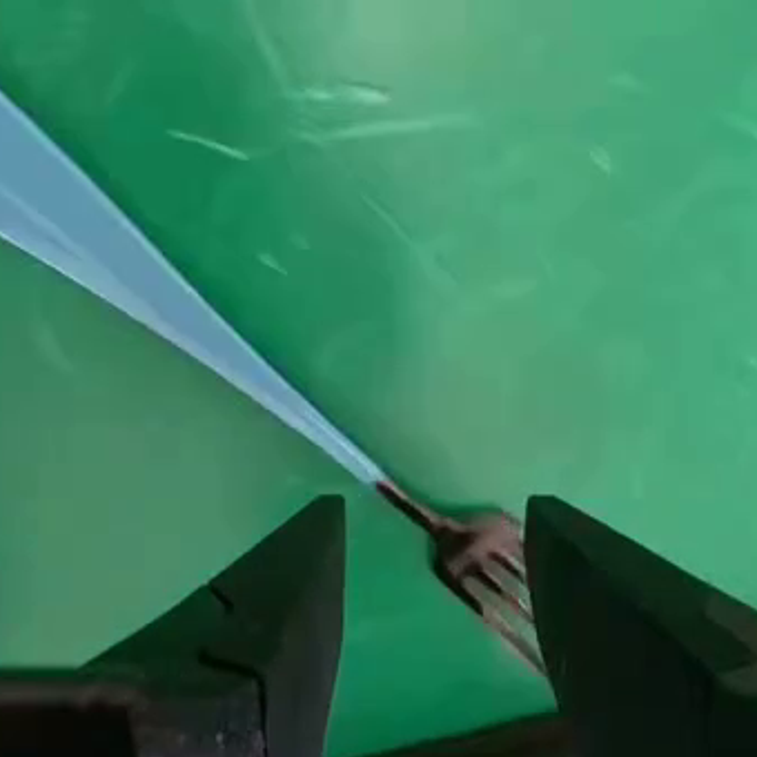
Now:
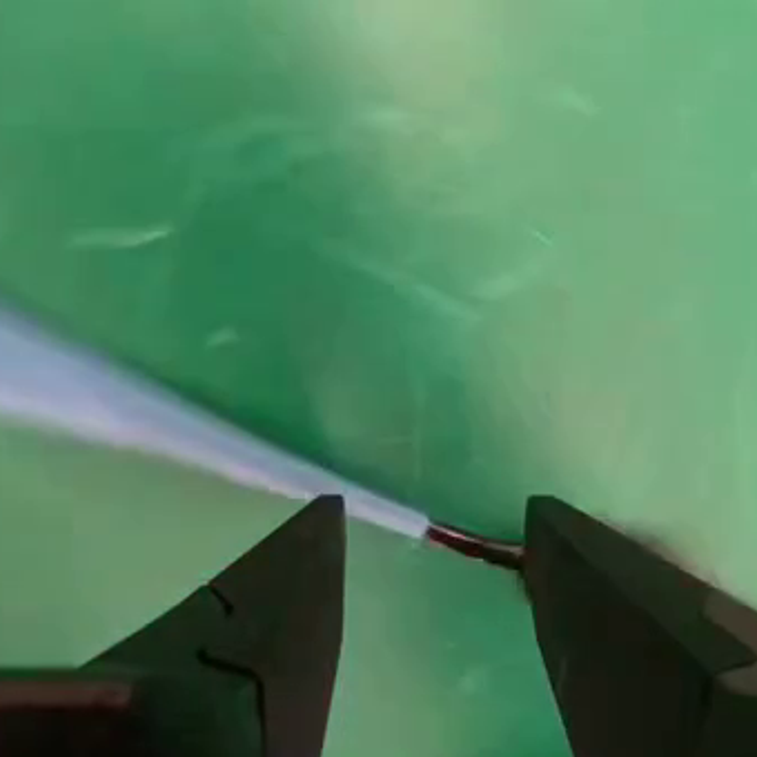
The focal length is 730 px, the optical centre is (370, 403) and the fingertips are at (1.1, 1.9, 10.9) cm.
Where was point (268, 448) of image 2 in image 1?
[268, 368]
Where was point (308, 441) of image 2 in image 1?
[297, 368]
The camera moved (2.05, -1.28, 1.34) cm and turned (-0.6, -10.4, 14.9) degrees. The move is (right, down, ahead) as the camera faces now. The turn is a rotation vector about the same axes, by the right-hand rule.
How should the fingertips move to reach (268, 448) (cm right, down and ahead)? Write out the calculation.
In image 1: (268, 368)
Lens distortion: small
Corrected for the turn = (268, 368) rotated by (0.6, 10.4, -14.9) degrees = (393, 371)
Parallax in x = 393 - 268 = 125 px
Pixels from centre = 393 - 370 = 23 px
Depth = (focal length * move right - pixels from centre * move ahead) / parallax = (730 * 2.05 - 23 * 1.34) / 125 = (1496.5 - 30.82) / 125 = 1465.68 / 125 = 11.7 cm
Right of the camera = (x - centre x) * depth / focal length = (268 - 370) * 11.7 / 730 = -1.6 cm
Down from the camera = (y - centre y) * depth / focal length = (448 - 403) * 11.7 / 730 = 0.7 cm
From the fingertips = (right, down, depth) - fingertips = (-1.6, 0.7, 11.7) - (1.1, 1.9, 10.9) = (-2.7, -1.2, 0.8) cm
Between the fingers? maybe
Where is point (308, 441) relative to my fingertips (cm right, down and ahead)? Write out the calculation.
In image 1: (297, 368)
Lens distortion: small
Corrected for the turn = (297, 368) rotated by (0.6, 10.4, -14.9) degrees = (421, 363)
Parallax in x = 421 - 308 = 113 px
Pixels from centre = 421 - 370 = 51 px
Depth = (focal length * move right - pixels from centre * move ahead) / parallax = (730 * 2.05 - 51 * 1.34) / 113 = (1496.5 - 68.34) / 113 = 1428.16 / 113 = 12.6 cm
Right of the camera = (x - centre x) * depth / focal length = (308 - 370) * 12.6 / 730 = -1.1 cm
Down from the camera = (y - centre y) * depth / focal length = (441 - 403) * 12.6 / 730 = 0.7 cm
From the fingertips = (right, down, depth) - fingertips = (-1.1, 0.7, 12.6) - (1.1, 1.9, 10.9) = (-2.2, -1.2, 1.7) cm
Between the fingers? no
